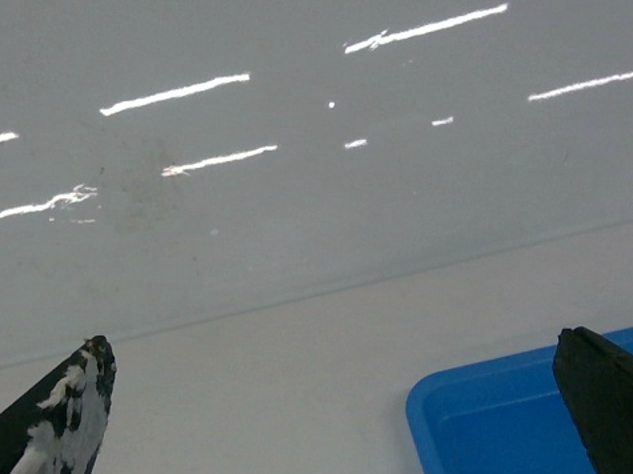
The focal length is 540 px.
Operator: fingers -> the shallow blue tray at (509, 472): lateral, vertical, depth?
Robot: 15.1 centimetres right / 27.8 centimetres down / 16.7 centimetres forward
